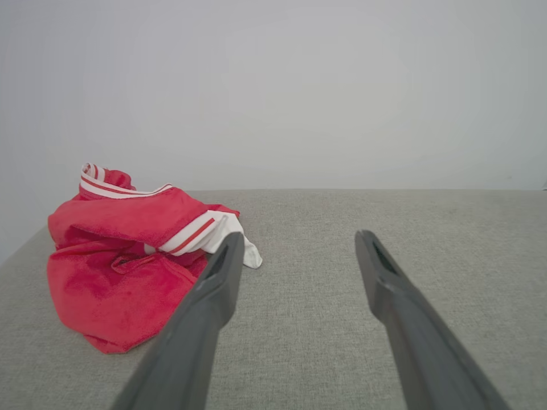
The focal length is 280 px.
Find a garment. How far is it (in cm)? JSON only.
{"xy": [135, 237], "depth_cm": 23.4}
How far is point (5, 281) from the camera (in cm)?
29.6
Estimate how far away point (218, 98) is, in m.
0.519
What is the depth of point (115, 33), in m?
0.449
